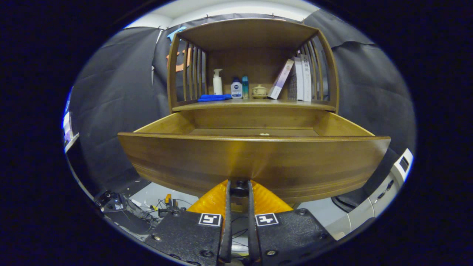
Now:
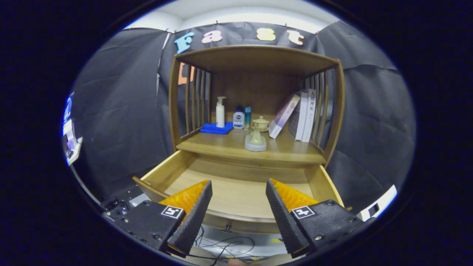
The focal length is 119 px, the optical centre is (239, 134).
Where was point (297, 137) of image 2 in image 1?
[298, 97]
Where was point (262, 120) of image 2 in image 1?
[260, 87]
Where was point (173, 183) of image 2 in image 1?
hidden
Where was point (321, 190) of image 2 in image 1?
[341, 135]
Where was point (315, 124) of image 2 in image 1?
[313, 85]
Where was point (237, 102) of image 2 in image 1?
[233, 75]
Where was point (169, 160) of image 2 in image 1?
[164, 119]
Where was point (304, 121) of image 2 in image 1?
[302, 82]
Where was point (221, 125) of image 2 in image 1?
[220, 93]
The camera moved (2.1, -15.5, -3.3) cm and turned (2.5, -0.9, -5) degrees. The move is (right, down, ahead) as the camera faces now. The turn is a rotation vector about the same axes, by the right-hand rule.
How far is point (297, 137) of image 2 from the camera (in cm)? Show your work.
In image 1: (298, 97)
Lens distortion: too large to triangulate
Depth by eye ≈ 49.3 cm
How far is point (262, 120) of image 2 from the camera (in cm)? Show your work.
In image 1: (260, 87)
Lens distortion: too large to triangulate
Depth by eye ≈ 60.2 cm
